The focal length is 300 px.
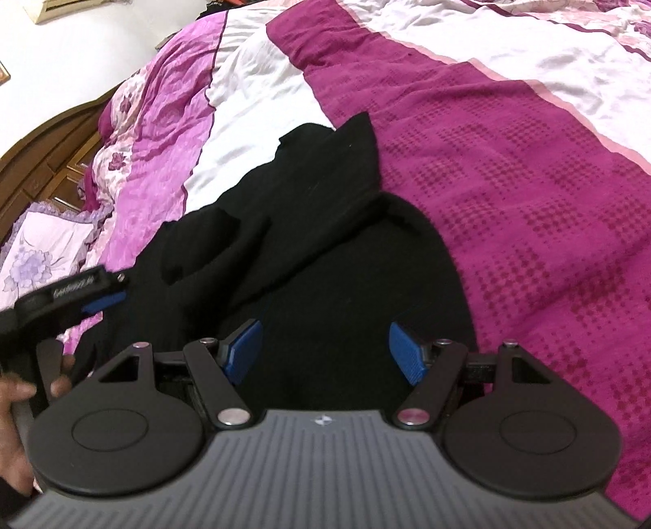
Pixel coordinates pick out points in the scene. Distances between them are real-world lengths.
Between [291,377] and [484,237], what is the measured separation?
0.149 m

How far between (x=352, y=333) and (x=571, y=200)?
6.43 inches

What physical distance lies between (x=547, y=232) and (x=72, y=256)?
122.6 centimetres

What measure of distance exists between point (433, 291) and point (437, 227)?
1.95 inches

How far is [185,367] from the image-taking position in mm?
82

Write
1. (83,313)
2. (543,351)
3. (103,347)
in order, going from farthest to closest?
(103,347) → (83,313) → (543,351)

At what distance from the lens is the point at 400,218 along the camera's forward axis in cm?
20.4

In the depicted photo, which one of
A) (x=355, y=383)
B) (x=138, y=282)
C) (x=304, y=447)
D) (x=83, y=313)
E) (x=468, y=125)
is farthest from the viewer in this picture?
(x=138, y=282)

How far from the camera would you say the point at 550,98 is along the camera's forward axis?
0.621 feet

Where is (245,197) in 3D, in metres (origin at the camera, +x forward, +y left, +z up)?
(0.366, 0.098, 0.071)

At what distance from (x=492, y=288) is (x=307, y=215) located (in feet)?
0.539

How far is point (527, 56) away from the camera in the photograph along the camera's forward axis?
8.90 inches

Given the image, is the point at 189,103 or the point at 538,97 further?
the point at 189,103

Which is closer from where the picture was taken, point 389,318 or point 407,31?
point 389,318

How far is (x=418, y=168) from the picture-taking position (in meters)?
0.237

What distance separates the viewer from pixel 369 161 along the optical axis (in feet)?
0.837

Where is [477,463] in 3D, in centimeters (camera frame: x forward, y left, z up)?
(3.9, -2.7, -3.7)

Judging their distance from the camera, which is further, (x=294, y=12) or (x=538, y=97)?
(x=294, y=12)

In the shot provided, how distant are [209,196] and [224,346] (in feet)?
1.364

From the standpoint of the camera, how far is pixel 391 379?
0.150 m

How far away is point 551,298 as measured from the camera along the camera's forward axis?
0.401 feet

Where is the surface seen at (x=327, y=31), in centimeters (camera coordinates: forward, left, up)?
(51.3, -0.6, 46.9)

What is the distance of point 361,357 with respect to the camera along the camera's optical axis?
16.8 cm
